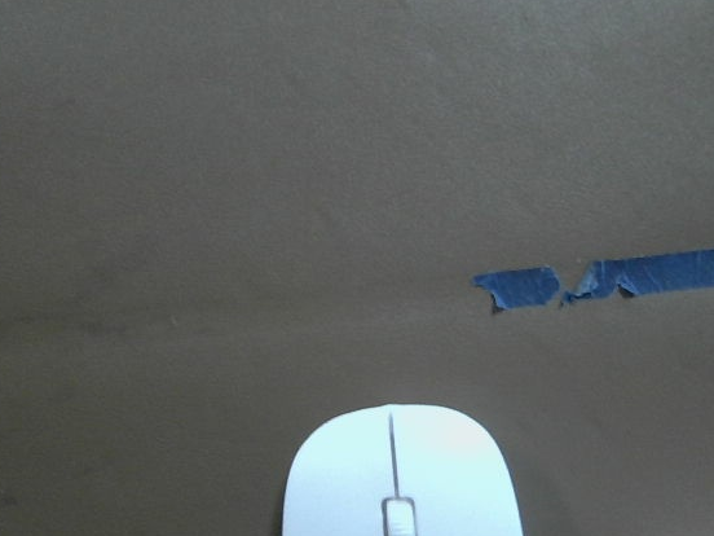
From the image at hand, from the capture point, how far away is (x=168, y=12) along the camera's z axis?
16.8cm

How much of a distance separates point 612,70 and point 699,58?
0.076 ft

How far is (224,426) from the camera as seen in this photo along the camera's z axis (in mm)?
160

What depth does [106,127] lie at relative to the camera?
16.7 cm

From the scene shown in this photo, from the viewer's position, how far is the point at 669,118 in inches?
6.22

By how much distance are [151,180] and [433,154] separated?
7.7 cm

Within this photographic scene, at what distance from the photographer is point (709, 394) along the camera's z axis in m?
0.153

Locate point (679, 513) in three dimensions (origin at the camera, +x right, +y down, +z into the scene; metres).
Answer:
(0.084, 0.064, 0.151)

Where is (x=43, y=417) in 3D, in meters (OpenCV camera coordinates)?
(-0.085, 0.040, 0.163)

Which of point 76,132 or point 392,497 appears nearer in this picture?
point 392,497

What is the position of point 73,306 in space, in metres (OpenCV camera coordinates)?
(-0.077, 0.010, 0.165)

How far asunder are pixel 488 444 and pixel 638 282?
0.058 meters

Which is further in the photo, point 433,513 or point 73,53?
point 73,53

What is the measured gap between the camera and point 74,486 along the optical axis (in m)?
0.162

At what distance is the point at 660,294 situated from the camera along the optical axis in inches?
6.12

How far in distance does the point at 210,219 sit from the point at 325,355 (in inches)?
1.89

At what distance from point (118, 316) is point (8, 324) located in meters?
0.031

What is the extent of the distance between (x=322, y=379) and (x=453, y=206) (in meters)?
0.058

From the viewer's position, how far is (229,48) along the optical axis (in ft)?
0.547

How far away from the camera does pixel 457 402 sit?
0.157 metres
